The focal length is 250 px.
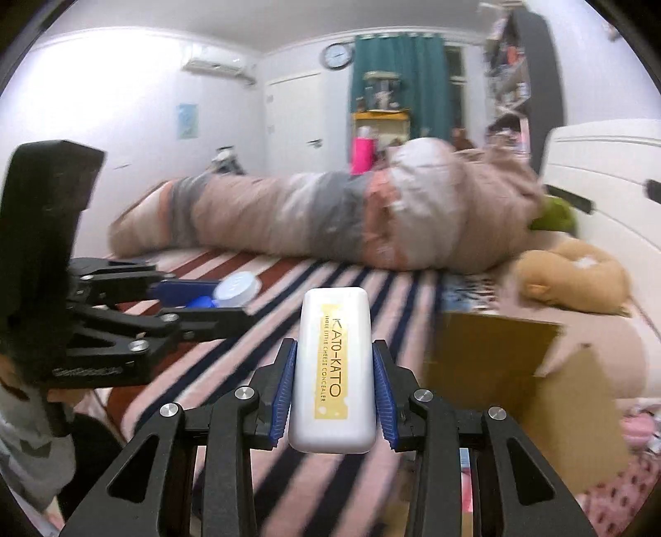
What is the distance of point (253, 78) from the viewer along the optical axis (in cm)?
258.9

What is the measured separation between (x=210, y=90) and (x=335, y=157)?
185.8cm

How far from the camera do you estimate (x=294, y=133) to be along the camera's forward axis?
10.019 feet

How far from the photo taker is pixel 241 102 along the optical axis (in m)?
2.587

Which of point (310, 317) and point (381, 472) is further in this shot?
point (381, 472)

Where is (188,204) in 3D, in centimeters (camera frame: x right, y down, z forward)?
(-48.4, -25.9, 73.5)

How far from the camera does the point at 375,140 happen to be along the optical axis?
251.1 cm

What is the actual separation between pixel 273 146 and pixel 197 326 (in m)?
3.787

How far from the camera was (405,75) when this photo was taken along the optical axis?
2073 millimetres

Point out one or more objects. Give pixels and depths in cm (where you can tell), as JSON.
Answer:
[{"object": "box", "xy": [517, 372], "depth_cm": 20.0}, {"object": "case", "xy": [231, 293], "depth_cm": 14.2}, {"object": "tan plush toy", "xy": [574, 277]}]

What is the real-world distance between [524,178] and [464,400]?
2.000 feet

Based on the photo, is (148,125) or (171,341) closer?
(171,341)

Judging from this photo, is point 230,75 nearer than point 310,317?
No

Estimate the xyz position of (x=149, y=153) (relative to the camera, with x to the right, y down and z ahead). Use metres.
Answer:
(-1.732, -1.225, 1.730)

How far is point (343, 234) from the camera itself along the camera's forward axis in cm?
65.8

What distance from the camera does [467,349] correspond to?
21.5cm

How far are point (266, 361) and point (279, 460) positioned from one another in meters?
0.177

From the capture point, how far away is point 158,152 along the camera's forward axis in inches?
71.65
